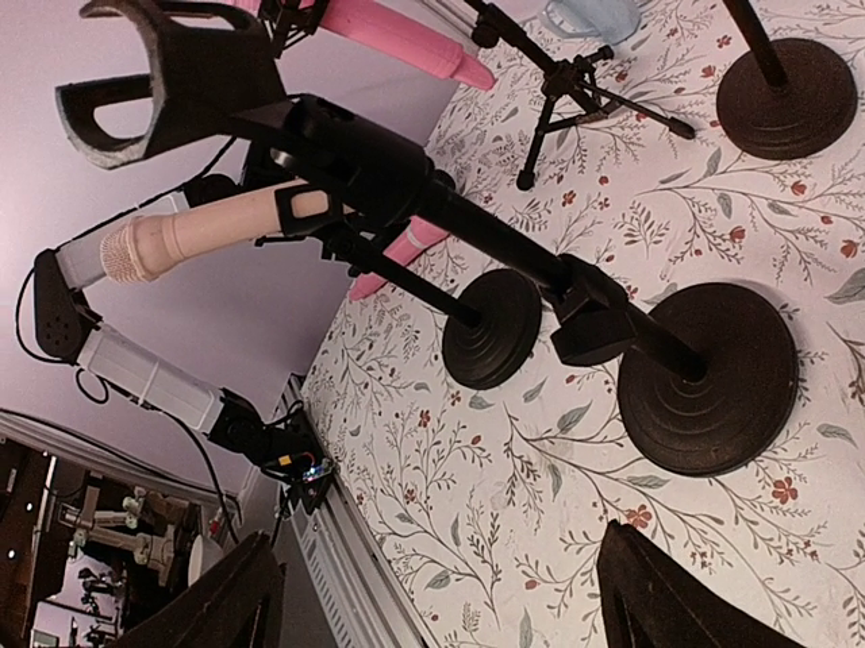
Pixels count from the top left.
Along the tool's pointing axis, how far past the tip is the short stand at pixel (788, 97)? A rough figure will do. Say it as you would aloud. Twenty centimetres
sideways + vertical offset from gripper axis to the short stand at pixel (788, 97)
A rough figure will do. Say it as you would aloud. Twenty-four centimetres to the right, then thirteen centimetres up
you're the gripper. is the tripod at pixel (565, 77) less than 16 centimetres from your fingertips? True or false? False
